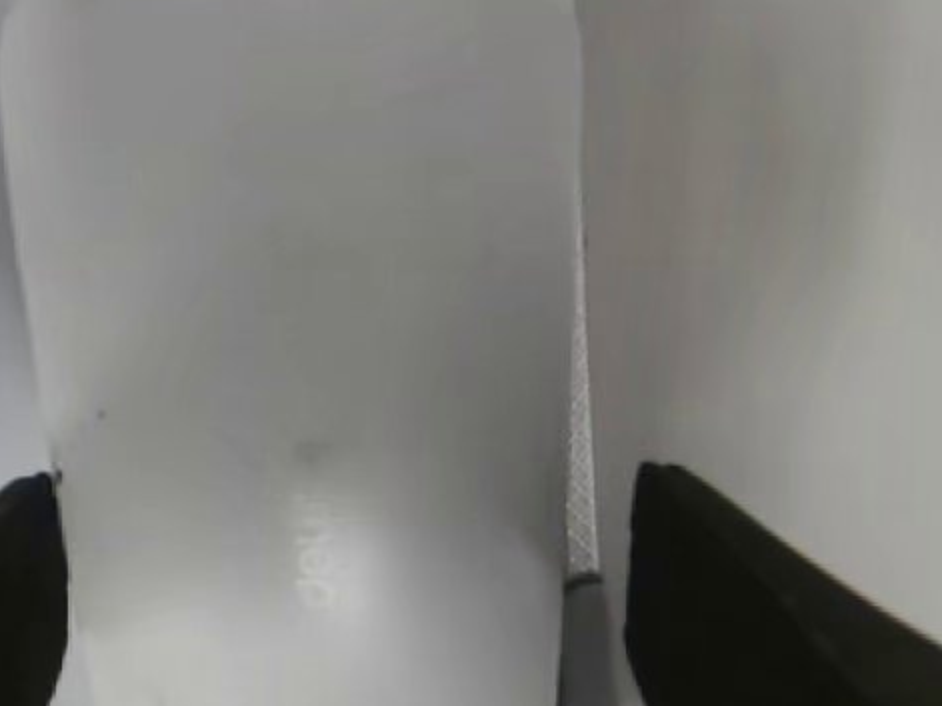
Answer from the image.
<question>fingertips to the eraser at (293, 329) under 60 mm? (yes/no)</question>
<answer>yes</answer>
